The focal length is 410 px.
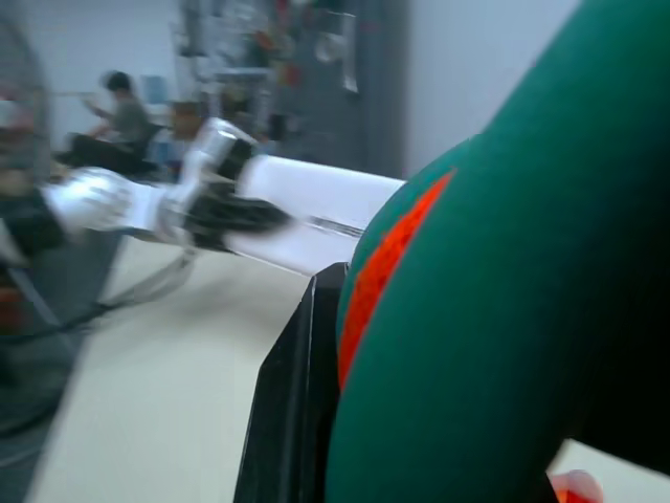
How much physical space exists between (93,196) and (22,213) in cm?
5.9

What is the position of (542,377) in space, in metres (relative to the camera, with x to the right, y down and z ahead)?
(0.025, 0.015, 0.048)

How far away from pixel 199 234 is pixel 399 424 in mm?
324

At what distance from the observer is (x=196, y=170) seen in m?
0.34

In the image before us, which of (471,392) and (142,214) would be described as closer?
(471,392)

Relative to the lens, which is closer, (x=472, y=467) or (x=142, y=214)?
(x=472, y=467)

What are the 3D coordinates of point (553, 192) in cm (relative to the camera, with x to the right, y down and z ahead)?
(2.5, -0.7, 4.6)

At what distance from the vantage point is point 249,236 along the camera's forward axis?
323 mm

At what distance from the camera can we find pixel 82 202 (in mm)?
389

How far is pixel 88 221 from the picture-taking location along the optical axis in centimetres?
39.4

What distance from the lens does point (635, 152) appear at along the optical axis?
0.04 meters

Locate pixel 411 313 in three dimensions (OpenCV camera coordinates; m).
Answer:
(0.011, 0.008, 0.053)

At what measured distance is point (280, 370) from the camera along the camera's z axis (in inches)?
2.59

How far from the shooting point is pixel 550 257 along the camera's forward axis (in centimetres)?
4.7

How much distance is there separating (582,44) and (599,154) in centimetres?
1.3

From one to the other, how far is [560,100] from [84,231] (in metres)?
0.44

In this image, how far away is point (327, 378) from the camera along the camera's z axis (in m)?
0.06

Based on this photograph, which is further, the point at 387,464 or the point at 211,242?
the point at 211,242

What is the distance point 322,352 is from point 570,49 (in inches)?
2.06

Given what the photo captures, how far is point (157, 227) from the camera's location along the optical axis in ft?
1.28

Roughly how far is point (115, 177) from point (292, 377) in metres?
0.43
